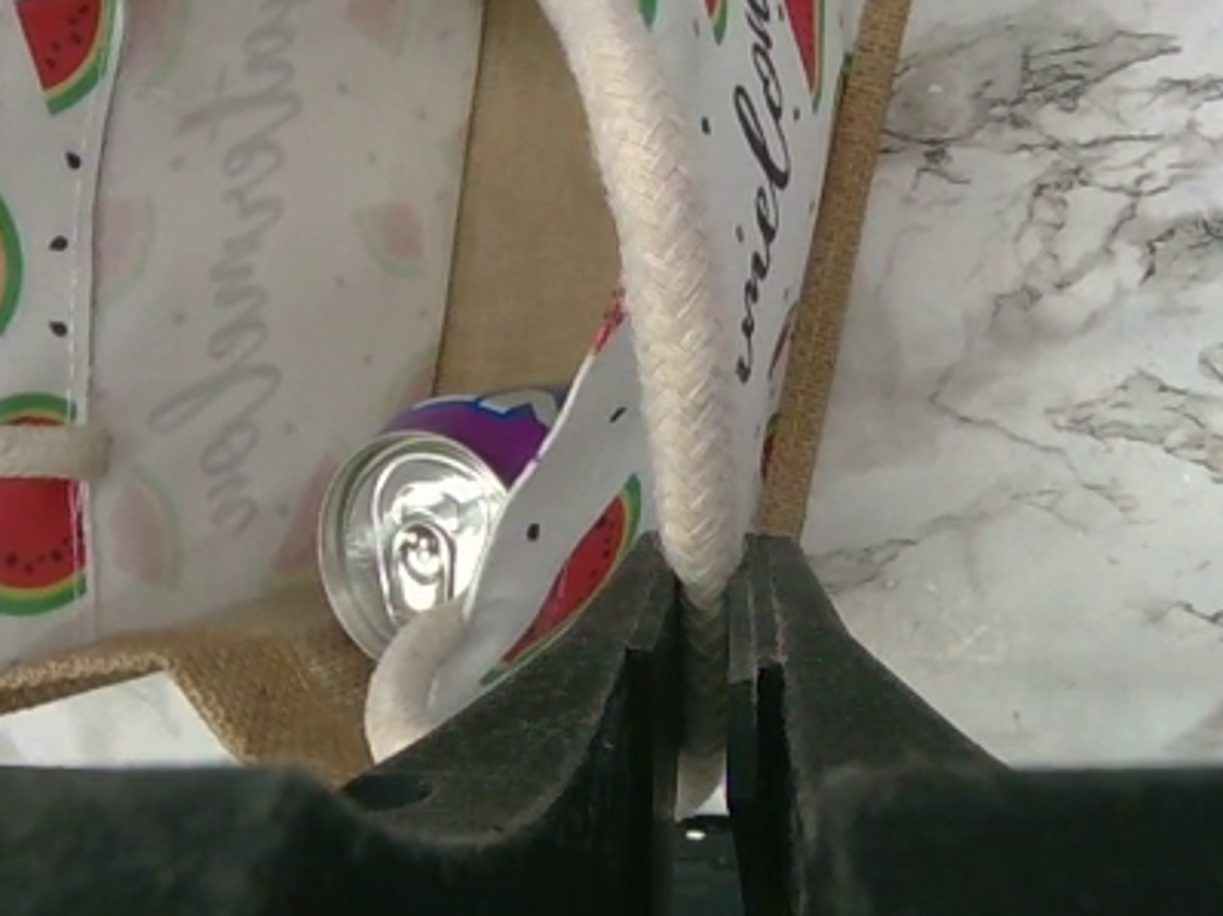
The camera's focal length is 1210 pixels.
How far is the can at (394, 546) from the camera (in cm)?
26.4
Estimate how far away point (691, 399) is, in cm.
12.4
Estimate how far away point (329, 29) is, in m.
0.315
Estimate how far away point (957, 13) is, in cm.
32.4
